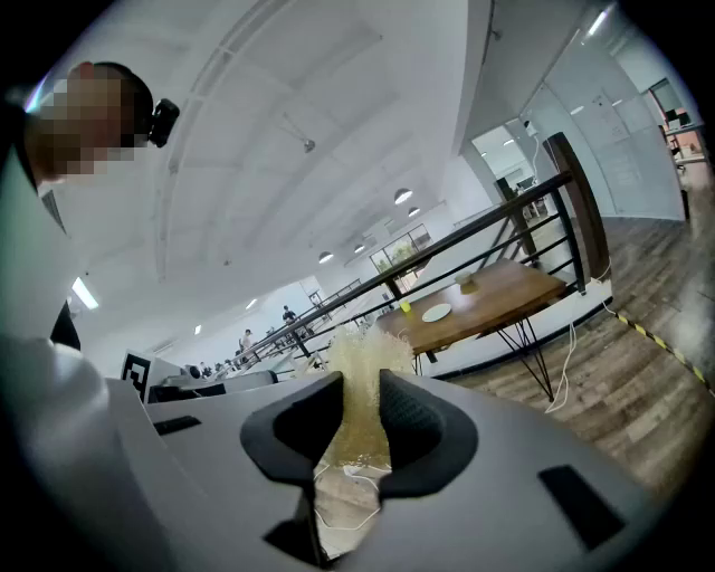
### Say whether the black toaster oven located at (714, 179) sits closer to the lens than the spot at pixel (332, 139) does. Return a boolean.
Can't see any black toaster oven

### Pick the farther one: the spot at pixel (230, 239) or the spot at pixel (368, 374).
spot at pixel (230, 239)

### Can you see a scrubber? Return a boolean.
True

